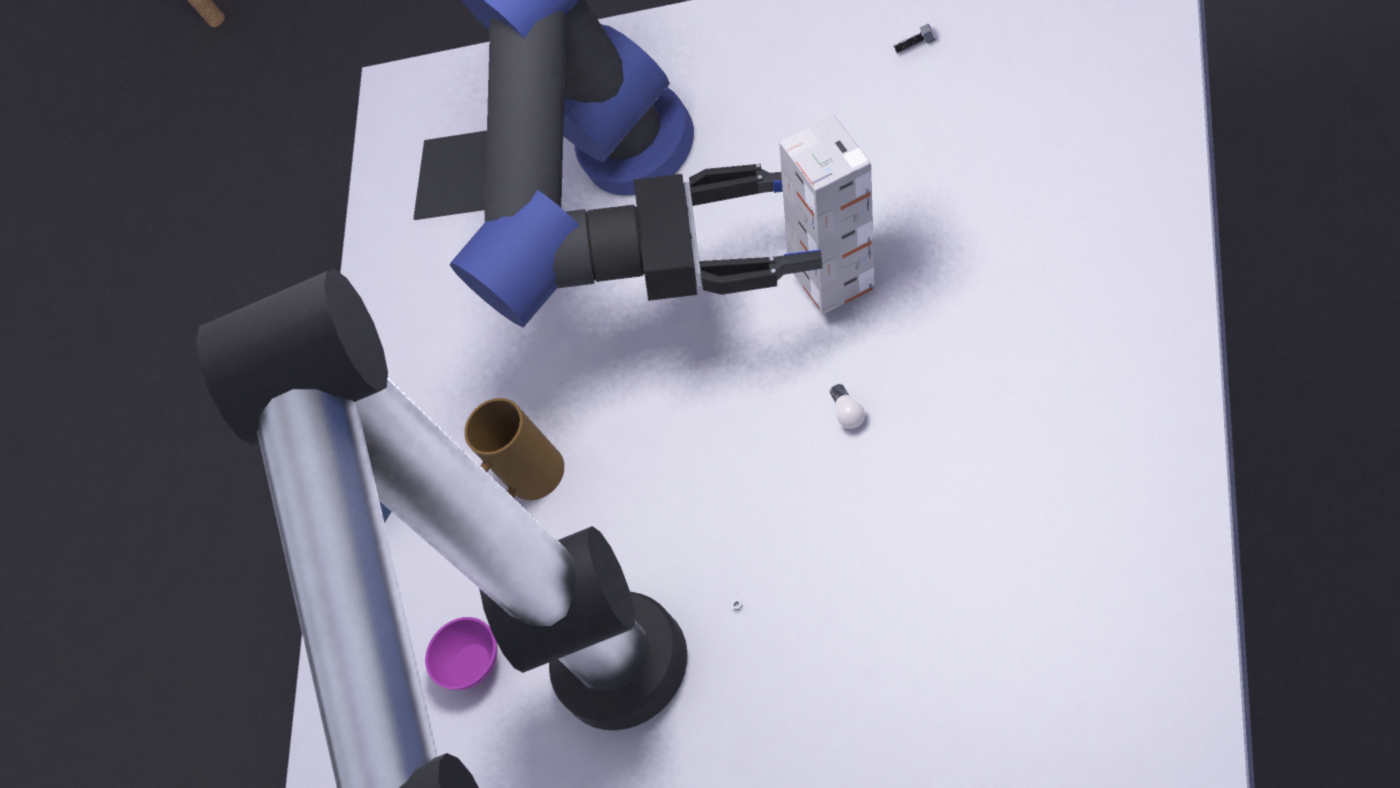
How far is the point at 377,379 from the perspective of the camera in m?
2.319

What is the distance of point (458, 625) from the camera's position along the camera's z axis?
9.844ft

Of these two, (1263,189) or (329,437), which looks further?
(1263,189)

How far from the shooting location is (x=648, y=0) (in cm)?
418.2

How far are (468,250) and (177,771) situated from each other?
122.3 cm

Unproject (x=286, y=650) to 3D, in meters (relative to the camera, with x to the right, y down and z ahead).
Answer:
(-0.555, 0.344, 3.879)

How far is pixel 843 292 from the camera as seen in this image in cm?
300.9

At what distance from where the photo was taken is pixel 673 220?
9.623 ft

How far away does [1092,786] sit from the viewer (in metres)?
2.689

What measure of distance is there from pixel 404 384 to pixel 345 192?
3.522ft

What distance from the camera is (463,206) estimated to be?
3.289 metres

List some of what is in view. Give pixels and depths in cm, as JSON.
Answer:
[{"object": "mug", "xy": [514, 449], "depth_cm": 298.4}, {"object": "tile", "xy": [452, 176], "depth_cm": 331.6}]

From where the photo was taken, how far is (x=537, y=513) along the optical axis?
10.037 ft

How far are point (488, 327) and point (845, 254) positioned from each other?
45.9 cm

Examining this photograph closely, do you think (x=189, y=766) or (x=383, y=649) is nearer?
(x=383, y=649)

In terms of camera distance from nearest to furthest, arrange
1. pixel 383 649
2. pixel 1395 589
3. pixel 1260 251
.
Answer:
pixel 383 649
pixel 1395 589
pixel 1260 251

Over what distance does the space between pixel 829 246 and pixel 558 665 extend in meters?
0.504

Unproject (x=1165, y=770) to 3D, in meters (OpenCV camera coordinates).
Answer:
(0.430, 0.348, 2.670)
